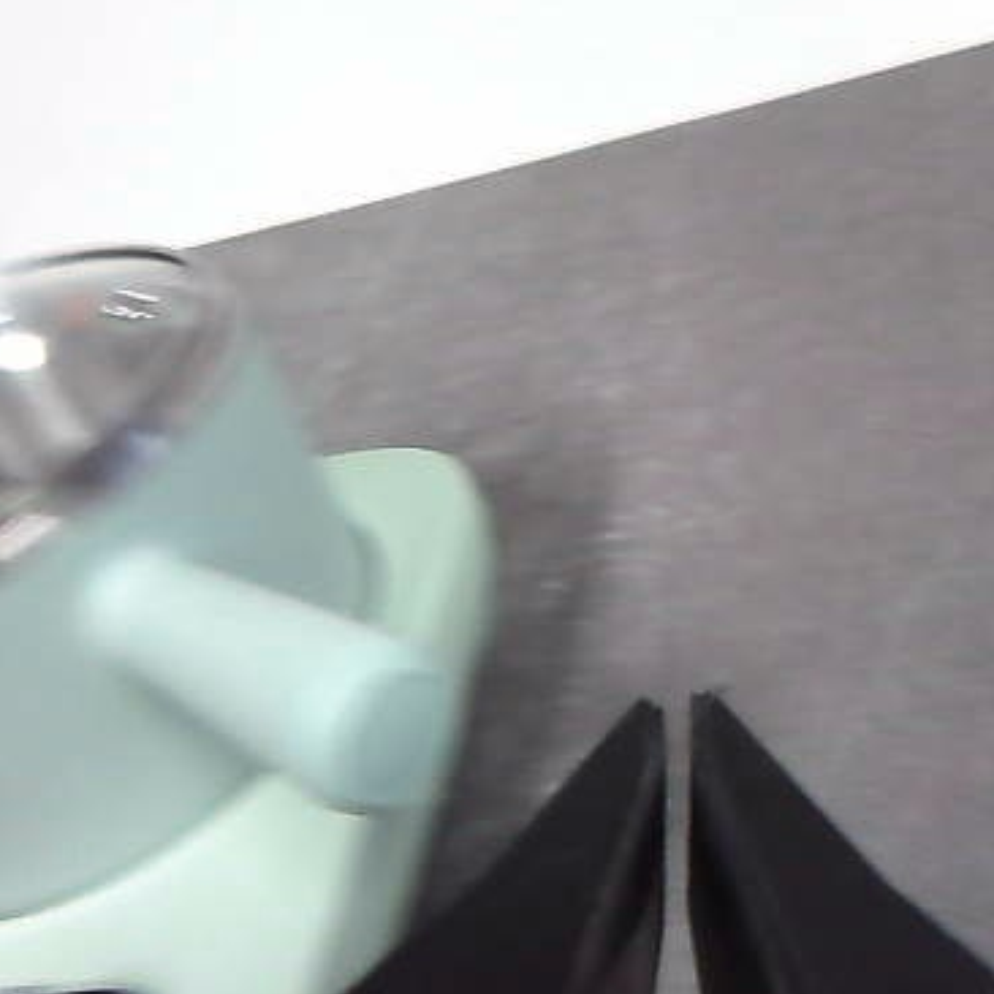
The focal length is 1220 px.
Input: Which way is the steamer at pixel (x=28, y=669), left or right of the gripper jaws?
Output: left
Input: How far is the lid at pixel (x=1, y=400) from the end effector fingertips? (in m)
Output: 0.235 m
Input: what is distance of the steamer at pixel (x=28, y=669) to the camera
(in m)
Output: 0.250 m
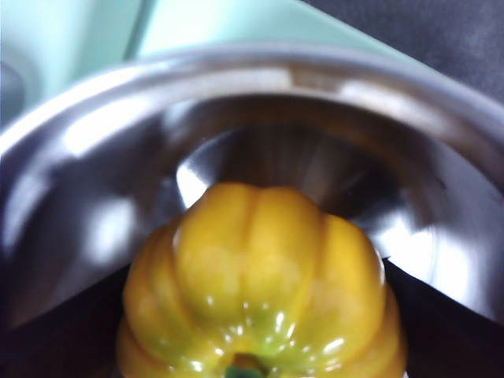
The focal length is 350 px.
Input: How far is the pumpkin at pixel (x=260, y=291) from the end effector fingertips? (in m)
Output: 0.051 m
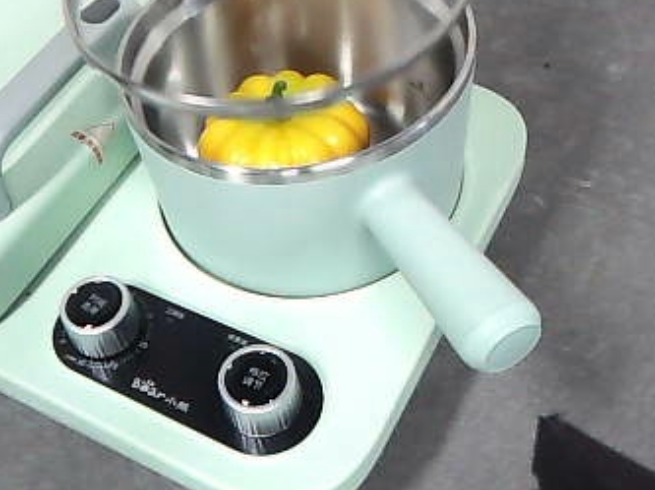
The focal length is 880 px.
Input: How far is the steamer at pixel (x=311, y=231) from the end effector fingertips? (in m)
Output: 0.247 m
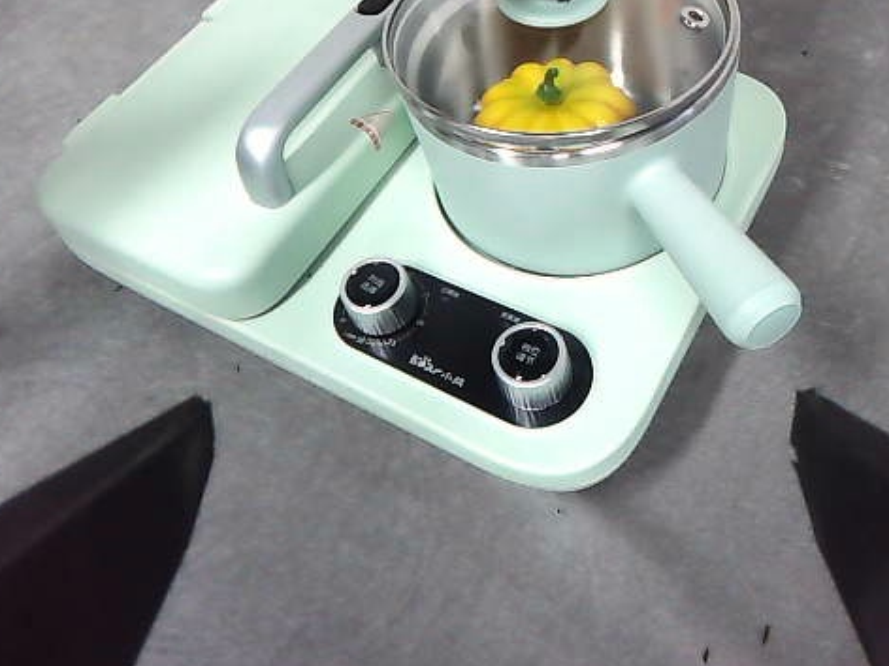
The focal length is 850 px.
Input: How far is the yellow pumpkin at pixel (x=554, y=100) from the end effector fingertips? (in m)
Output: 0.286 m
